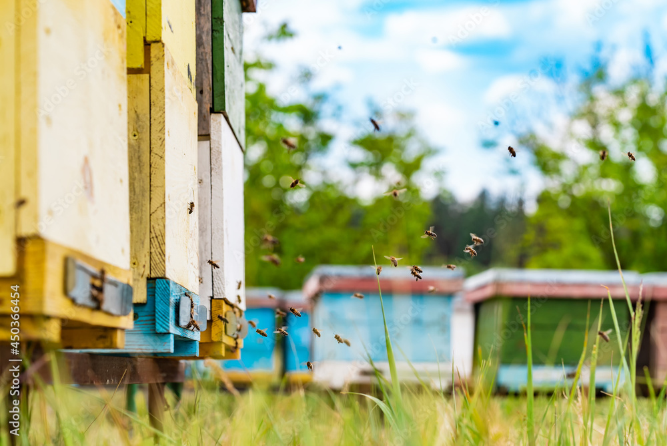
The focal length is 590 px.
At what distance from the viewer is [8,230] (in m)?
1.06

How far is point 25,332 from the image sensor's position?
3.66 ft

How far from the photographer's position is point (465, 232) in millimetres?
41062

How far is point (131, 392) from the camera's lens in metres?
3.39

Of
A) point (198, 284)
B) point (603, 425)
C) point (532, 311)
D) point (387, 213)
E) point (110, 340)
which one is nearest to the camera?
point (110, 340)

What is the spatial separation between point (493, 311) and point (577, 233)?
430 inches

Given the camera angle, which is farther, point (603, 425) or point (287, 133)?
point (287, 133)

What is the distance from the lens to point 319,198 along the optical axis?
45.1 ft

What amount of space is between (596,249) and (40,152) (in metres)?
16.4

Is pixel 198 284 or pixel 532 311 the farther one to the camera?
pixel 532 311

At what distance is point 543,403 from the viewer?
9.27ft

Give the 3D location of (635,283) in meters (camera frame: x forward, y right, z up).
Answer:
(6.41, 3.29, -0.66)

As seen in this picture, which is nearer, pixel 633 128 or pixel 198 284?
pixel 198 284

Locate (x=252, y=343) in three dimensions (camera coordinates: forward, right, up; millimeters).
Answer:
(7945, -1093, -1623)

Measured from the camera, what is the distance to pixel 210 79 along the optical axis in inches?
93.0

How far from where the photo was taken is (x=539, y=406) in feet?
9.08

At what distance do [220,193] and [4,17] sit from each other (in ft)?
3.96

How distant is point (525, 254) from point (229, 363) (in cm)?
1669

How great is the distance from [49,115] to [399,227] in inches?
575

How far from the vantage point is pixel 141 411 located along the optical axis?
12.0 feet

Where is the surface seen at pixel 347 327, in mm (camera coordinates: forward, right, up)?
(6328, 154, -1121)

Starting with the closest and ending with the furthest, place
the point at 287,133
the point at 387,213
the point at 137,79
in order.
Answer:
the point at 137,79 → the point at 287,133 → the point at 387,213

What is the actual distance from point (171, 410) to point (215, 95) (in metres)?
1.44
